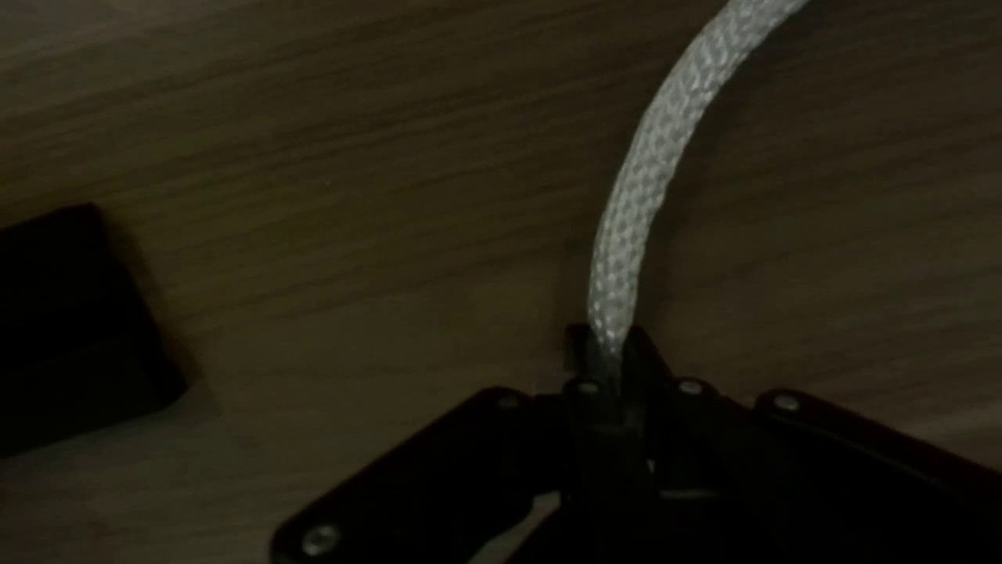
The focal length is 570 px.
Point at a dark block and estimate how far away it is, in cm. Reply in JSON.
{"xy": [70, 329], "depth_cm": 17.4}
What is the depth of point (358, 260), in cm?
18.1
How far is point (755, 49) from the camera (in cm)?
16.4
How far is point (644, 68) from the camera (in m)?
0.17
